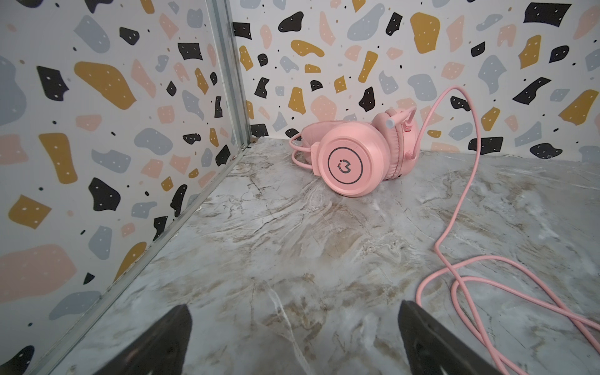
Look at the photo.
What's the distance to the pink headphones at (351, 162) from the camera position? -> About 285 mm
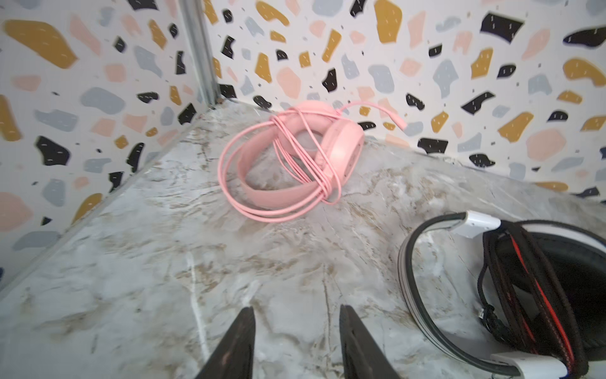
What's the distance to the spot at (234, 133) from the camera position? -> About 436 mm
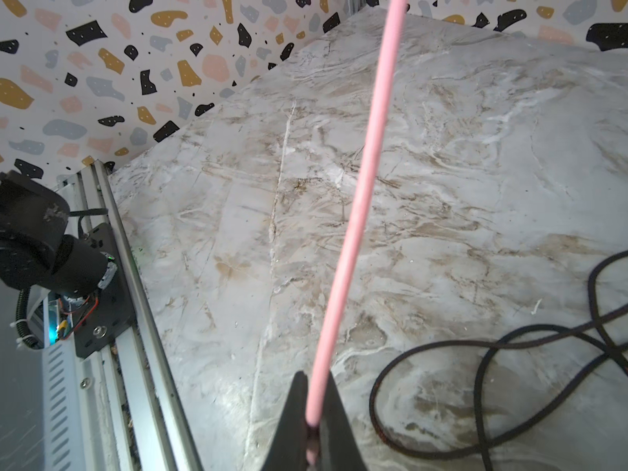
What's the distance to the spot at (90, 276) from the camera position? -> About 335 mm
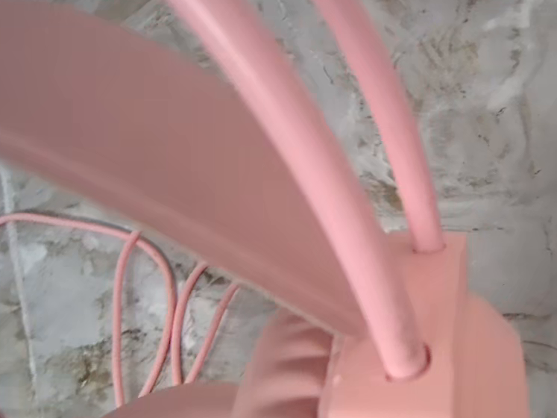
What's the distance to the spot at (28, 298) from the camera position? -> About 334 mm
